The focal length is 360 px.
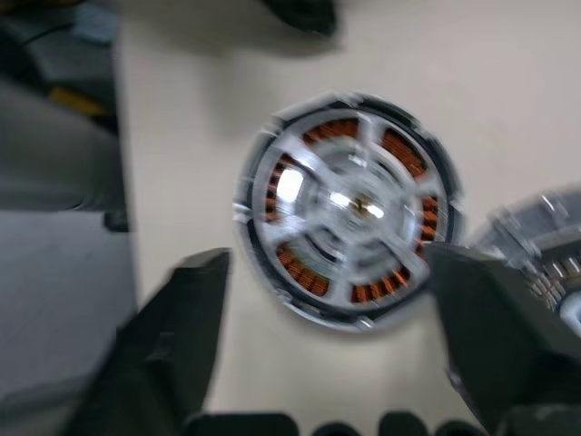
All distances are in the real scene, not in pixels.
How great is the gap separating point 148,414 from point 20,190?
28.1cm

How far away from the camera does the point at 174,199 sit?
15.7 cm

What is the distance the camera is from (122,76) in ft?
0.523

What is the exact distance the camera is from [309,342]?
6.18 inches

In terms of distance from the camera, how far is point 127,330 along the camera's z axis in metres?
0.065

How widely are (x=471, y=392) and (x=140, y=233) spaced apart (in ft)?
0.434

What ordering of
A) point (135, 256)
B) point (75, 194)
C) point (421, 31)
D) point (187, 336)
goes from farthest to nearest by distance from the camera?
point (75, 194) > point (421, 31) > point (135, 256) > point (187, 336)

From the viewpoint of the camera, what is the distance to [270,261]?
157mm

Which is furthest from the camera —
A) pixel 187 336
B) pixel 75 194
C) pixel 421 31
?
pixel 75 194

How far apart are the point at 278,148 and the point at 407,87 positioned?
0.077m

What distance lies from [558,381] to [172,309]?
0.071m

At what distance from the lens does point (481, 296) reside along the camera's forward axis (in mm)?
77

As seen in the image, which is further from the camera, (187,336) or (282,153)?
(282,153)

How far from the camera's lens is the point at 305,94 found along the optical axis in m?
0.171

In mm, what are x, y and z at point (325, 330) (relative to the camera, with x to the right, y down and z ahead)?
(17, 50, 159)

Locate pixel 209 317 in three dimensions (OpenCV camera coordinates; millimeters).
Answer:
(-18, 23, 82)

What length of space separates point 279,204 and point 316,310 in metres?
0.049

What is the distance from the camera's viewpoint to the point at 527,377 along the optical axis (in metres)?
0.064

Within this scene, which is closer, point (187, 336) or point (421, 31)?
point (187, 336)

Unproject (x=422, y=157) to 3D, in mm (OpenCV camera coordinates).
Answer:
(60, -26, 156)

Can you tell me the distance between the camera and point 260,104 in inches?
6.56

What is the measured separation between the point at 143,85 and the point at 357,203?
4.35 inches

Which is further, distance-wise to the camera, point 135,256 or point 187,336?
point 135,256
